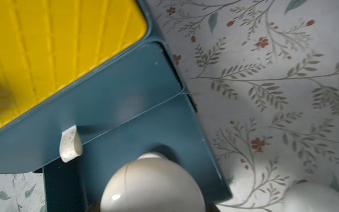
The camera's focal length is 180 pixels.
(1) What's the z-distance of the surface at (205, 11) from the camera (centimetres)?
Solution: roughly 26.6 centimetres
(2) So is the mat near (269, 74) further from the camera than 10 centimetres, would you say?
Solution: yes
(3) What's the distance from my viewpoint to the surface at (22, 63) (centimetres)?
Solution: roughly 7.4 centimetres
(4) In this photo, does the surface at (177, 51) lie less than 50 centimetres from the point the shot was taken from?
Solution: yes
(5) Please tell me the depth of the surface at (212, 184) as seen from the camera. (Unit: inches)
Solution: roughly 7.9 inches
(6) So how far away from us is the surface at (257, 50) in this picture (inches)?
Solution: roughly 9.0 inches
